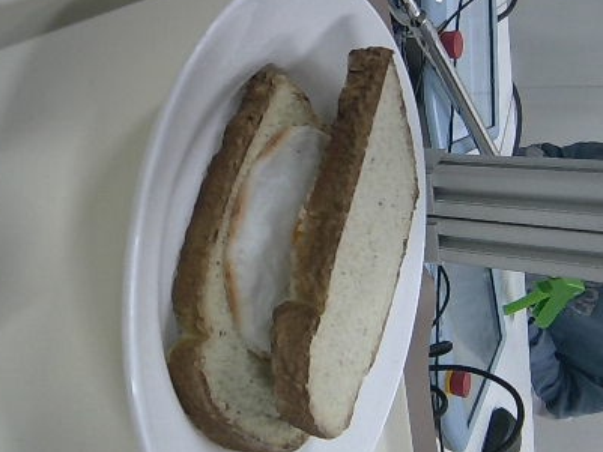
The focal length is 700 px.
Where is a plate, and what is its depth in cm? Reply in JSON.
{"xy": [299, 20], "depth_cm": 27.4}
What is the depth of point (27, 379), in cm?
20.7
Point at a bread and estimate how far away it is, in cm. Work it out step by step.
Location: (357, 215)
Endpoints: (301, 428), (394, 68)
Size in the image = √((394 − 301)² + (428 − 68)²) = 372 px
True size ≈ 14.1 cm
Depth = focal length × true size / size in the image = 700 × 14.1 / 372 = 26.5 cm
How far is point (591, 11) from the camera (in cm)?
197.0
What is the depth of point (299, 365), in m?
0.234
